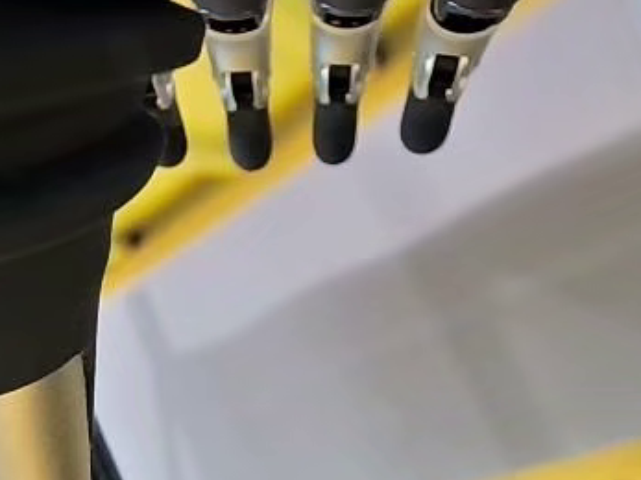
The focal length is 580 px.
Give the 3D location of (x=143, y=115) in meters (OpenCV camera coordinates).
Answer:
(-0.022, -0.015, 0.071)

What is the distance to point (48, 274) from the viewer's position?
2.81 inches

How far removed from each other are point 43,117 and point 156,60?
13 millimetres

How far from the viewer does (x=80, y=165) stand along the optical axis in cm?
6.5

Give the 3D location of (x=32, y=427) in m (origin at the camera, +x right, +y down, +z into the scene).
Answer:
(-0.041, 0.027, 0.083)

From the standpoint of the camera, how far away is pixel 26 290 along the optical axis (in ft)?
0.232

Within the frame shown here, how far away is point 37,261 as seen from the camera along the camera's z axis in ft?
0.226

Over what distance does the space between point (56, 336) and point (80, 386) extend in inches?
0.53

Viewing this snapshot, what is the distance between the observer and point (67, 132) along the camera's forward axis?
6.2cm

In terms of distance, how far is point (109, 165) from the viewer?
2.63 inches

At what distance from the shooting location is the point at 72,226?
0.066 meters

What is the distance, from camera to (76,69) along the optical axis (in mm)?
57

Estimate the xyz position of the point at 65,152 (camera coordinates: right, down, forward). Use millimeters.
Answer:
(-28, -10, 63)

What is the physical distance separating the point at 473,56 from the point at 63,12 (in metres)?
0.114

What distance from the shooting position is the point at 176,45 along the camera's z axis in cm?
6.5

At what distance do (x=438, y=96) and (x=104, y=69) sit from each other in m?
0.120
